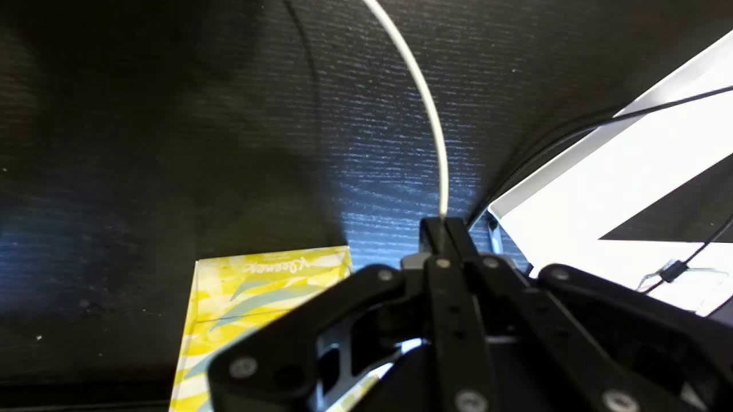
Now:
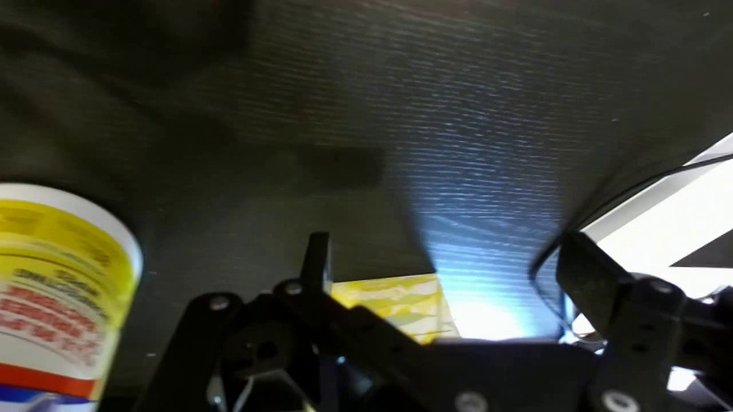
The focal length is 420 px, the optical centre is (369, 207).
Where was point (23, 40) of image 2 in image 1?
out of view
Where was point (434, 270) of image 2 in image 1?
[344, 242]
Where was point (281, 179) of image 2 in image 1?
[143, 137]
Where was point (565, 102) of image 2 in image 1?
[454, 48]
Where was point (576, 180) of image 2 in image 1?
[486, 140]
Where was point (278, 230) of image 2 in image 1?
[153, 196]
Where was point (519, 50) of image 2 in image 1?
out of view
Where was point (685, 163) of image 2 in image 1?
[606, 121]
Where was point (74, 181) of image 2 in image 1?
out of view
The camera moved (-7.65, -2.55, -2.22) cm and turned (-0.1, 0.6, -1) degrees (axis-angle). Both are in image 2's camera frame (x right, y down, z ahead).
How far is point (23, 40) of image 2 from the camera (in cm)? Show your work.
Same point in image 1: out of view, so can't triangulate
Depth by eye: about 18.9 cm
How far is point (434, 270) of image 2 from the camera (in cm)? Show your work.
Same point in image 1: (344, 242)
Lens distortion: small
Corrected for the turn = (344, 242) rotated by (0.1, -0.6, 1) degrees = (339, 241)
Disparity in x = 339 - 434 = -95 px
Pixels from centre = 339 - 369 = -30 px
Depth = (focal length * move right - pixels from centre * move ahead) / disparity = (420 * (-7.65) - (-30) * (-2.22)) / (-95) = (-3213 - 66.6) / (-95) = -3279.6 / (-95) = 34.5 cm
